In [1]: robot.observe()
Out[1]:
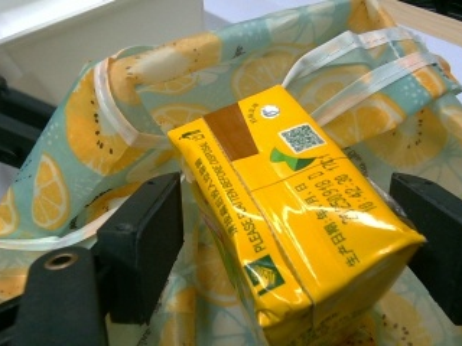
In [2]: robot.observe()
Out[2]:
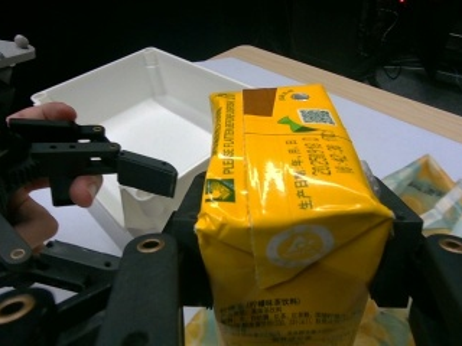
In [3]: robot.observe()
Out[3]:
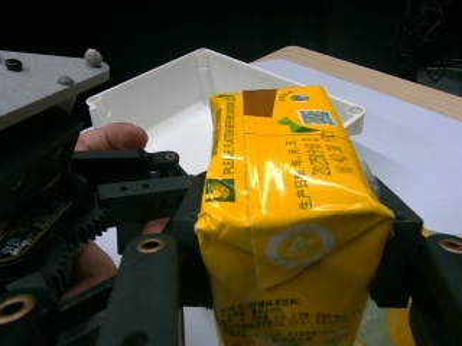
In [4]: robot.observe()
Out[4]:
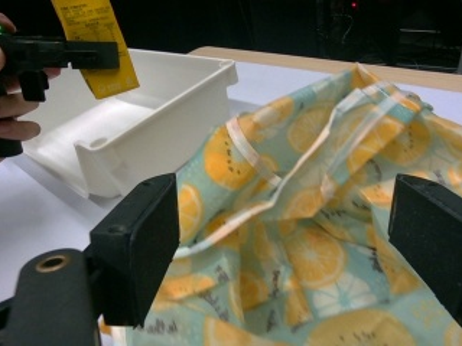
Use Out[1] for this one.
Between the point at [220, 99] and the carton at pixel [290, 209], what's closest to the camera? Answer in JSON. {"result": "carton at pixel [290, 209]"}
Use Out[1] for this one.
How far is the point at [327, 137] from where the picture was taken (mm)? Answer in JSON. {"result_mm": 79}
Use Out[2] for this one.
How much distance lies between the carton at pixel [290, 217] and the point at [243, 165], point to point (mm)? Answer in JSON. {"result_mm": 19}
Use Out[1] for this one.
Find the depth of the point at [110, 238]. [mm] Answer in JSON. {"result_mm": 67}
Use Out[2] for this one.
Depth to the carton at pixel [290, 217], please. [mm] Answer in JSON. {"result_mm": 62}
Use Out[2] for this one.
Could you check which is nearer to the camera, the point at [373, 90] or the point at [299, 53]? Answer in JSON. {"result": "point at [373, 90]"}
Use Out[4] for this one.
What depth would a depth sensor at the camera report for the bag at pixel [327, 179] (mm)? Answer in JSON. {"result_mm": 198}
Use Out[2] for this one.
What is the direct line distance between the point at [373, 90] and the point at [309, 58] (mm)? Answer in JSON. {"result_mm": 1274}
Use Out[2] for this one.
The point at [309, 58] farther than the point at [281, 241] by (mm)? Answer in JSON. {"result_mm": 1605}
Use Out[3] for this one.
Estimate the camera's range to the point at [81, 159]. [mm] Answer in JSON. {"result_mm": 153}
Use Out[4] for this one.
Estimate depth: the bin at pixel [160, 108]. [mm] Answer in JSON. {"result_mm": 309}
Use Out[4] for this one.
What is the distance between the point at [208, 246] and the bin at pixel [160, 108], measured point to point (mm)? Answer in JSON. {"result_mm": 171}
